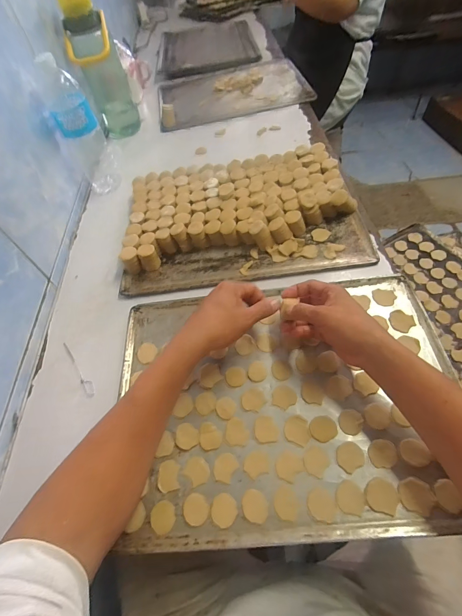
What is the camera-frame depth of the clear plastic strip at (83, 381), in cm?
45.8
